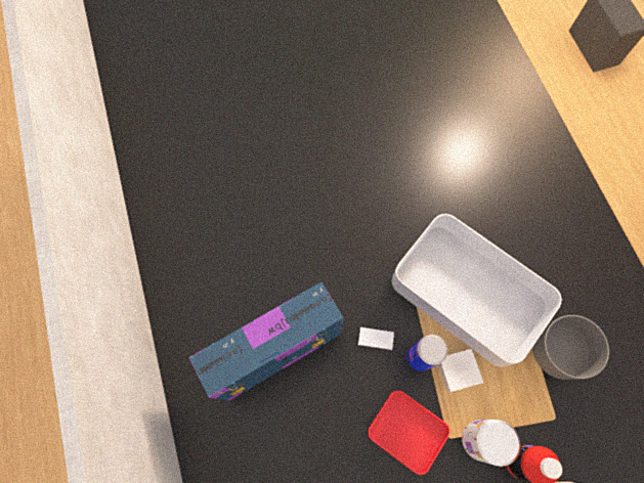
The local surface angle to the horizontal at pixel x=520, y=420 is 1°.
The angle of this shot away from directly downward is 19°.
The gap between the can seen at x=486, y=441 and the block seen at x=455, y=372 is 62 millimetres.
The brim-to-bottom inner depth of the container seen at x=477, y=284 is 71 millimetres.
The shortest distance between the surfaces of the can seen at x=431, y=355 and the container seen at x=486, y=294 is 54 millimetres.
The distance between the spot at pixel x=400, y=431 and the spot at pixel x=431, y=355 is 189 millimetres.
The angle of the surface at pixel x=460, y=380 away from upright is 88°.
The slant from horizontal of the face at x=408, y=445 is 0°.
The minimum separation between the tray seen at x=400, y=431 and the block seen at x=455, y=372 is 52 millimetres.
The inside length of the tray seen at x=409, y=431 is 125 millimetres.
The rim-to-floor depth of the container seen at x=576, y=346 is 64 millimetres.
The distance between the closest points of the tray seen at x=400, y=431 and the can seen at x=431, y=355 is 53 millimetres.
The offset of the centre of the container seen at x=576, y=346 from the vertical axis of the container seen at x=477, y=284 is 211 millimetres.
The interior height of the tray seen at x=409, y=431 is 16 millimetres.
